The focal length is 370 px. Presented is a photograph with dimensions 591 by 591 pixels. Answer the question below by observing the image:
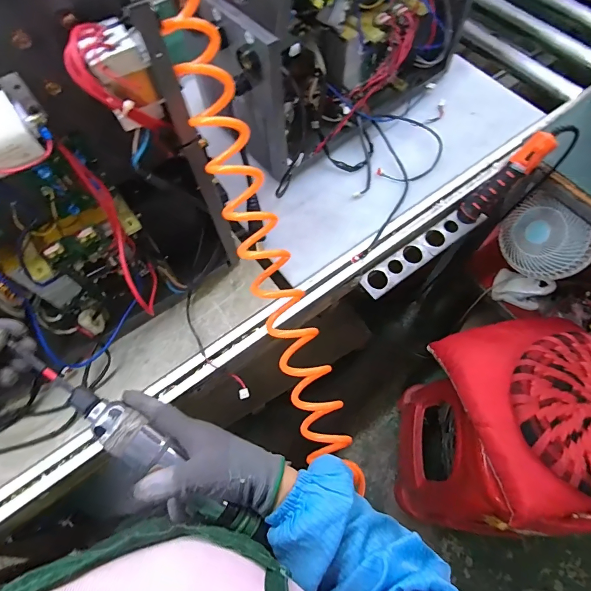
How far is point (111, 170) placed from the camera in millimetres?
504

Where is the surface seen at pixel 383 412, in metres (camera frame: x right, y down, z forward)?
(0.295, 0.392, 1.252)

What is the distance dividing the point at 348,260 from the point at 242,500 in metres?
0.442

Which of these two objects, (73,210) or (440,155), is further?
(440,155)

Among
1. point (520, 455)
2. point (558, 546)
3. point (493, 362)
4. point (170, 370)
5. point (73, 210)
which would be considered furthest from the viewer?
point (558, 546)

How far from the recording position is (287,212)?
72.1 cm

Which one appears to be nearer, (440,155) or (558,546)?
(440,155)

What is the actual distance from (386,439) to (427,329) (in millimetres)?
404

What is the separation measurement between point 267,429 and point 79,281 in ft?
2.886

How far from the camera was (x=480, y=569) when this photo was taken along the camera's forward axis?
1051 mm

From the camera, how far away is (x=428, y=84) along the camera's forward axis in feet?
2.818

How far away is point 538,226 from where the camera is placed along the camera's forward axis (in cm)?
84.0

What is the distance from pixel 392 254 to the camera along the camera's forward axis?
71.2 cm

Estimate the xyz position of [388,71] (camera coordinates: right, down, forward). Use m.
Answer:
(0.179, -0.431, 0.712)

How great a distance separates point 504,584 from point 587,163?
110.8cm

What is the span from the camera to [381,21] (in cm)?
66.9

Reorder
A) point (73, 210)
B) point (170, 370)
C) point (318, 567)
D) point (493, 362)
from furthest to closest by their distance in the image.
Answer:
point (493, 362), point (170, 370), point (73, 210), point (318, 567)

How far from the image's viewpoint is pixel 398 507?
112.9 cm

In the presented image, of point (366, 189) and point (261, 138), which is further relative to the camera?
point (366, 189)

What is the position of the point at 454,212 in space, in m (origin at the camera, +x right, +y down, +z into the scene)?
(0.319, -0.166, 0.746)

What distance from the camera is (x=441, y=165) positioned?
75.8cm

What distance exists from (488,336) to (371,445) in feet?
1.841

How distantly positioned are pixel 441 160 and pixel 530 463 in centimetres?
59.4
